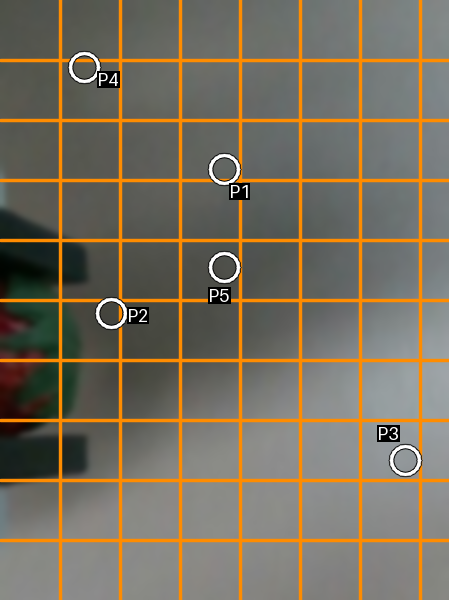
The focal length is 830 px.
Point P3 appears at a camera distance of 219 millimeters.
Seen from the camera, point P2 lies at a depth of 207 millimeters.
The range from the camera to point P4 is 213 millimeters.
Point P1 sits 218 millimeters from the camera.
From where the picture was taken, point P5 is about 215 millimeters away.
